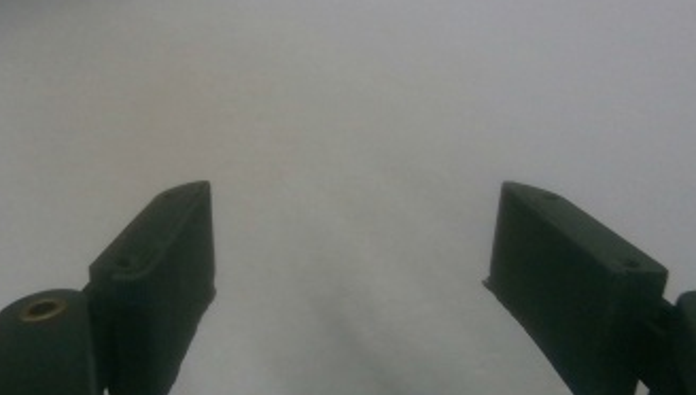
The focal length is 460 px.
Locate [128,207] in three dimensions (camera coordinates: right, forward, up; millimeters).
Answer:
(-95, 193, -4)

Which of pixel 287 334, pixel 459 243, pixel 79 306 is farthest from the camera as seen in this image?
pixel 459 243

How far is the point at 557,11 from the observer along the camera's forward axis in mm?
279

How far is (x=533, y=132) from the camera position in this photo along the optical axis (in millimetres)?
225

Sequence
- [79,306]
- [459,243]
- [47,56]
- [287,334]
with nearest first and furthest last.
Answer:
[79,306] → [287,334] → [459,243] → [47,56]

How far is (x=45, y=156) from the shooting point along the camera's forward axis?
207mm

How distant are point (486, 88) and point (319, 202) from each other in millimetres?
111

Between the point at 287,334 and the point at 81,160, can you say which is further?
the point at 81,160

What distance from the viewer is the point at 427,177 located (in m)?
0.208

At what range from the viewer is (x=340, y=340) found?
0.166 m

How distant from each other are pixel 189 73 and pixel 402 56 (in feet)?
0.380

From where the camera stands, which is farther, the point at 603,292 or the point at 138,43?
the point at 138,43

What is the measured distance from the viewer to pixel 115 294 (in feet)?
0.215

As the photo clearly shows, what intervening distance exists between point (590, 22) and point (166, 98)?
0.244 metres

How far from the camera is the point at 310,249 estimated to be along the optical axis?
0.186 metres

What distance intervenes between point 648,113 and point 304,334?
19.7 centimetres

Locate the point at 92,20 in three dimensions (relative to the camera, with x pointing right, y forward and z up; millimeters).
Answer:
(-156, 266, 108)

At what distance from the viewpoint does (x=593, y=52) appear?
0.259 meters

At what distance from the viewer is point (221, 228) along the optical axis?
0.189m

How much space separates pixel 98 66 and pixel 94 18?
0.158 ft

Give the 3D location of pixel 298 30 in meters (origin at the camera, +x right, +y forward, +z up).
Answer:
(-0.029, 0.263, 0.097)

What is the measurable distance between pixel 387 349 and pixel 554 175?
11.0cm

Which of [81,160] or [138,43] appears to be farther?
[138,43]
